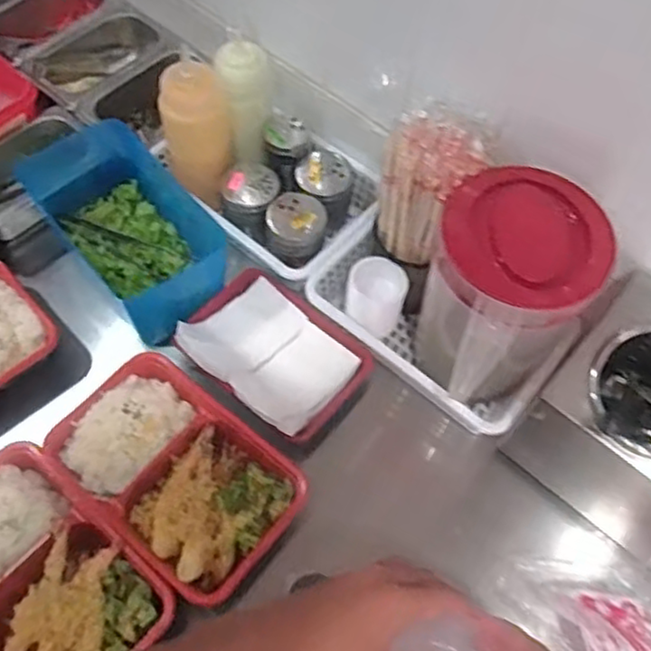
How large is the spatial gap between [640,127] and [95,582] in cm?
56.0

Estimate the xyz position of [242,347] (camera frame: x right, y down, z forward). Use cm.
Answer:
(-8.5, 2.3, 70.0)

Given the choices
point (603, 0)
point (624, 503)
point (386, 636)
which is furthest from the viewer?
point (624, 503)

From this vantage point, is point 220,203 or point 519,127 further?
point 220,203

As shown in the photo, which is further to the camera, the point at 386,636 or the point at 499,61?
the point at 499,61

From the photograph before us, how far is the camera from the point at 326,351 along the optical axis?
2.326 ft

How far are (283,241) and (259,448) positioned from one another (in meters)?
0.22

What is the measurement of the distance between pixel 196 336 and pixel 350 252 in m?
0.18

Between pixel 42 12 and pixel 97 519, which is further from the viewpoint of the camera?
pixel 42 12

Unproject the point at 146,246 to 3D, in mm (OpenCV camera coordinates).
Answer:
(-200, -88, 763)

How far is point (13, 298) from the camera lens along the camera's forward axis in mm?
686

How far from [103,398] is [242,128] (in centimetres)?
33.0

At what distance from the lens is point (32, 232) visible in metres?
0.77

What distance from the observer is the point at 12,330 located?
0.67 meters

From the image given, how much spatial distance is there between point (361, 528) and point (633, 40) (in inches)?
24.48

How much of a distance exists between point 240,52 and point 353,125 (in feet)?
0.49

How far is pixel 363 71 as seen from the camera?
68.9cm

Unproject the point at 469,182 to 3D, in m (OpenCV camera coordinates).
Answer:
(0.118, -0.118, 0.562)

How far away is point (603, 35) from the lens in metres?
0.49

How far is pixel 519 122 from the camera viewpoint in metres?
0.58

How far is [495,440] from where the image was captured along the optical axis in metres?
0.68

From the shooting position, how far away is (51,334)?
2.236ft

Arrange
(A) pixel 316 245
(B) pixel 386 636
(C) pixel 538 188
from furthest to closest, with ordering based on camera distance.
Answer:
1. (A) pixel 316 245
2. (C) pixel 538 188
3. (B) pixel 386 636
